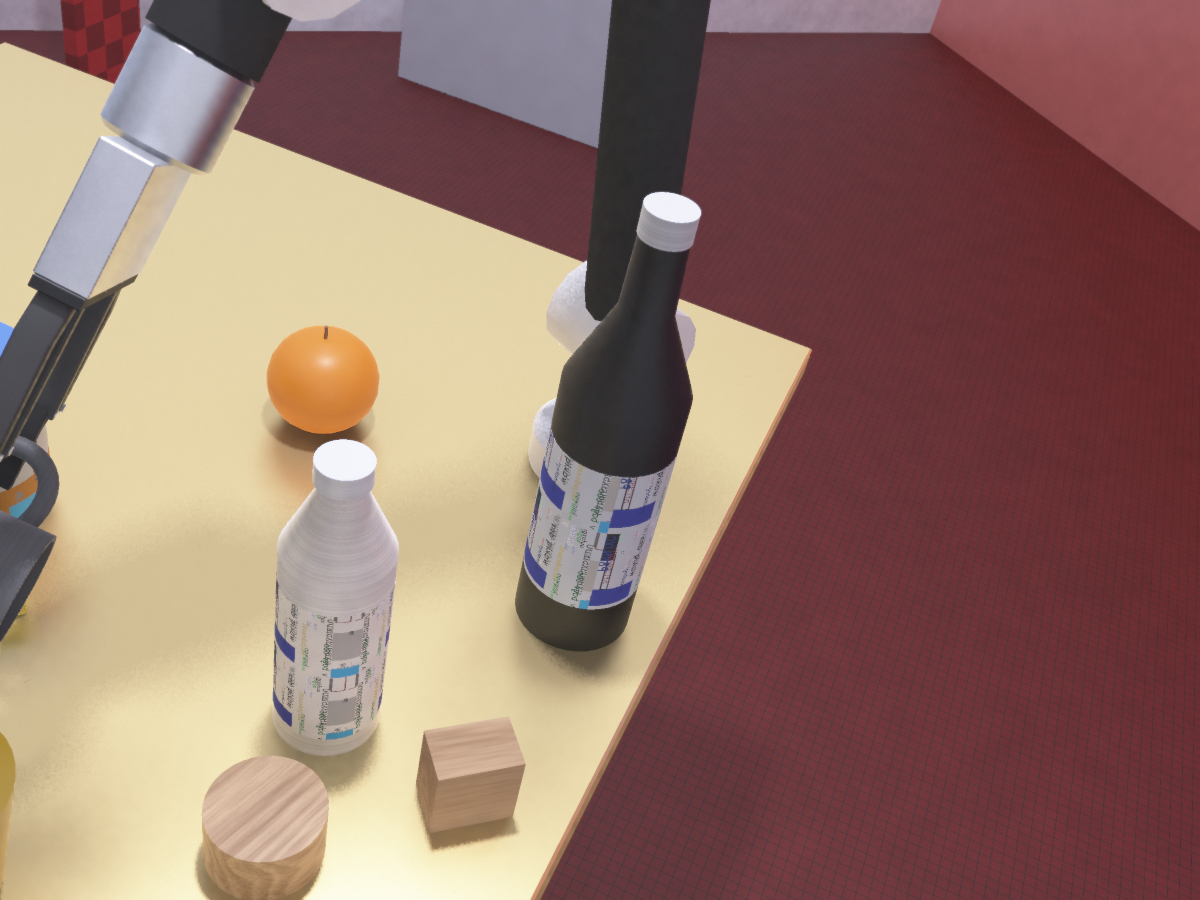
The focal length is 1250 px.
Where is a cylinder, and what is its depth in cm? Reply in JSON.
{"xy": [264, 827], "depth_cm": 62.4}
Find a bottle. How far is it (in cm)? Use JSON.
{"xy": [612, 447], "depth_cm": 68.9}
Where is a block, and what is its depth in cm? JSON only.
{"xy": [469, 773], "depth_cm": 65.5}
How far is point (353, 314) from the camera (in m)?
1.029
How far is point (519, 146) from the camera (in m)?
3.053
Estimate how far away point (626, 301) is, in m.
0.662
